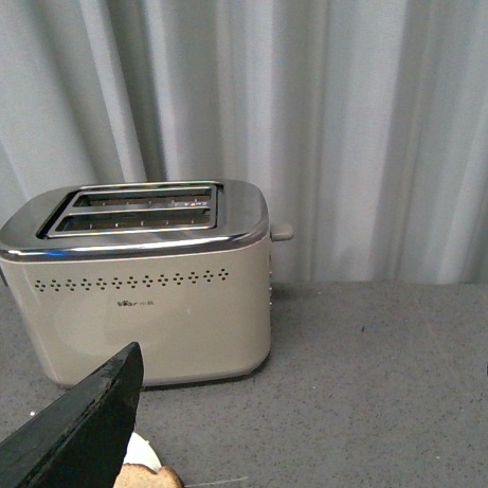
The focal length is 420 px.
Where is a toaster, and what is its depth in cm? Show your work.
Position in the image: (158, 265)
Endpoints: (10, 290), (269, 278)
Apparent size = √((269 - 10)² + (290 - 278)²) = 259 px
Physical size ≈ 23.3 cm
Distance = focal length × physical size / apparent size = 420 × 23.3 / 259 = 37.8 cm
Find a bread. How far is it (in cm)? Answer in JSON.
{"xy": [141, 487], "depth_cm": 32.9}
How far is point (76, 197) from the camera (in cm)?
43.9
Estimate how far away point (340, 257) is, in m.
0.634
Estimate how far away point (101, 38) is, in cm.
47.4
